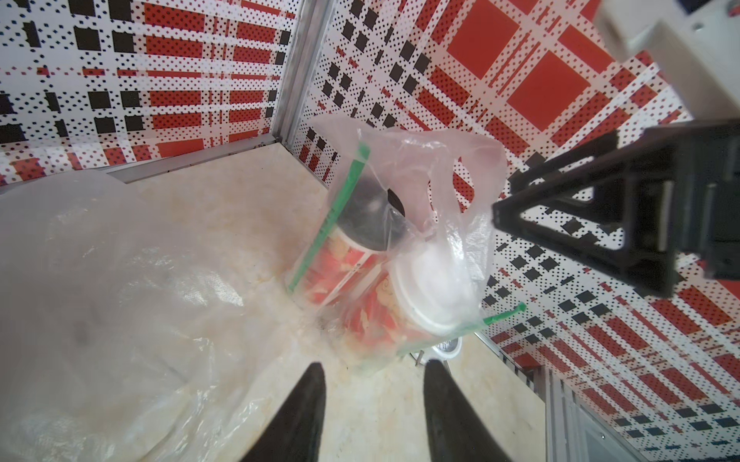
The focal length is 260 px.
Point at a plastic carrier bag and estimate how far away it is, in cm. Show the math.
Position in the image: (389, 276)
Edges: (318, 230), (492, 255)
Span in the image = sqrt((492 - 318)**2 + (255 - 230)**2) = 176 px
True span ~ 16.5 cm
Depth = focal length * true span / span in the image = 260 * 16.5 / 176 = 24.4 cm
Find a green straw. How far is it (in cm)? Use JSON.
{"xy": [520, 308], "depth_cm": 50.2}
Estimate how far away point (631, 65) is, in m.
0.308
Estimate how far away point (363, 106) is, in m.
0.489
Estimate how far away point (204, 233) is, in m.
0.350
